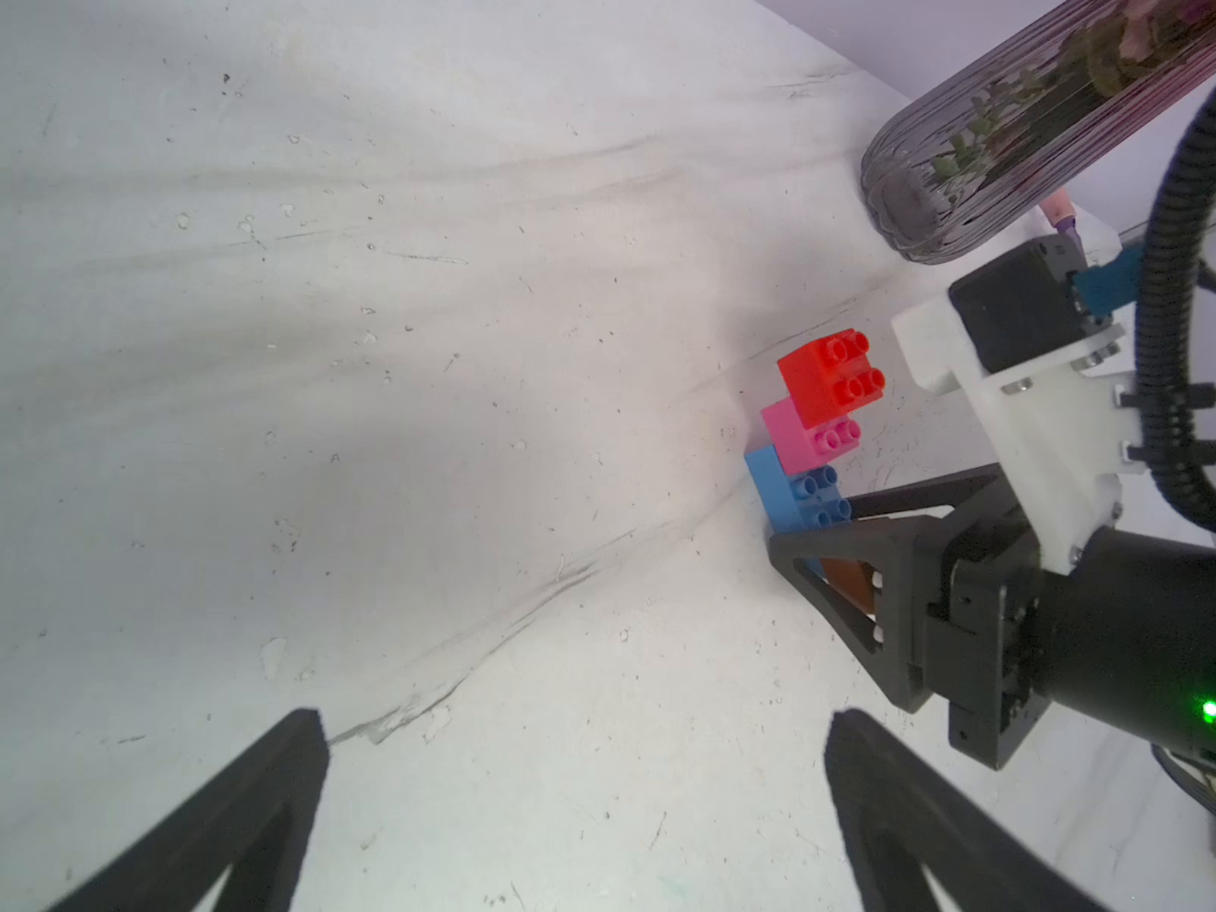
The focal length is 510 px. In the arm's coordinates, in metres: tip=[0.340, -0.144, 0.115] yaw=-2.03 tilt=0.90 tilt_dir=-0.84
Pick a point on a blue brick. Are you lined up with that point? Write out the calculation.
Blue brick: at (805, 501)
Spot straight below the gripper: (467, 696)
Offset right in the image ≈ 0.149 m
Offset up in the image ≈ 0.074 m
Image right, in the arm's axes = (cos(yaw), sin(yaw)) = (cos(-2.03), sin(-2.03)) = (-0.443, -0.896)
Image up, in the arm's axes = (-sin(yaw), cos(yaw)) = (0.896, -0.443)
Move = offset right × image right + offset up × image up = 0.149 × (-0.443, -0.896) + 0.074 × (0.896, -0.443) = (0.000, -0.166) m
Goal = tip + move = (0.340, -0.144) + (0.000, -0.166) = (0.340, -0.310) m
Distance to move = √(0.000² + (-0.166)²) = 0.166 m
Lined up (within 0.02 m)? 0.166 ≥ 0.02, so no
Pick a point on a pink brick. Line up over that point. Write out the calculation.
Pink brick: at (810, 448)
Spot straight below the gripper: (467, 696)
Offset right in the image ≈ 0.136 m
Offset up in the image ≈ 0.091 m
Image right, in the arm's axes = (cos(yaw), sin(yaw)) = (cos(-2.03), sin(-2.03)) = (-0.443, -0.896)
Image up, in the arm's axes = (-sin(yaw), cos(yaw)) = (0.896, -0.443)
Move = offset right × image right + offset up × image up = 0.136 × (-0.443, -0.896) + 0.091 × (0.896, -0.443) = (0.021, -0.162) m
Goal = tip + move = (0.340, -0.144) + (0.021, -0.162) = (0.361, -0.306) m
Distance to move = √(0.021² + (-0.162)²) = 0.163 m
Lined up before moving (within 0.02 m)? 0.163 ≥ 0.02, so no
